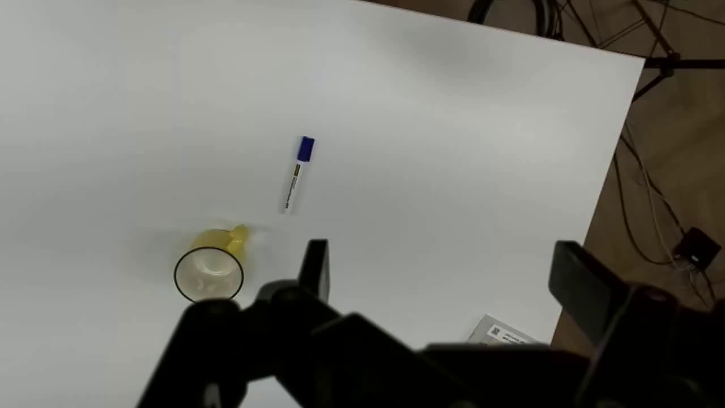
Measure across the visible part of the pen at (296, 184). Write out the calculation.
True size ~ 12.8 cm
Edges: (288, 213), (309, 138)
Apparent size = sqrt((309 - 288)**2 + (213 - 138)**2) = 78 px
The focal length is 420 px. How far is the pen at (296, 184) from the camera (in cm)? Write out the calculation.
Distance from the camera = focal length * true size / apparent size = 420 * 12.8 / 78 = 68.9 cm
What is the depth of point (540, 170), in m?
0.749
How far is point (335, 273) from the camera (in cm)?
73.7
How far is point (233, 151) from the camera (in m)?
0.639
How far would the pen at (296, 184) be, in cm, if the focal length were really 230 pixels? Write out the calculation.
Distance from the camera = focal length * true size / apparent size = 230 * 12.8 / 78 = 37.7 cm
